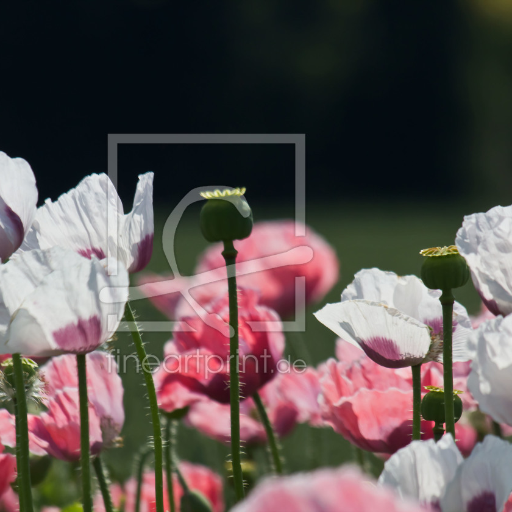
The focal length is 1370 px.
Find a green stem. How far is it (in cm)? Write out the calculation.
Position in the image: (233, 369)
Endpoints: (229, 240), (238, 500)
Size in pixels = sqrt((238 - 229)^2 + (500 - 240)^2) = 260 px
Actual size ≈ 14.1 cm
Distance = focal length * actual size / size in pixels = 1370 * 14.1 / 260 = 74.3 cm
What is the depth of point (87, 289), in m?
0.689
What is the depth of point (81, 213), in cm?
78.4
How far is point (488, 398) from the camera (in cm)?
66.3
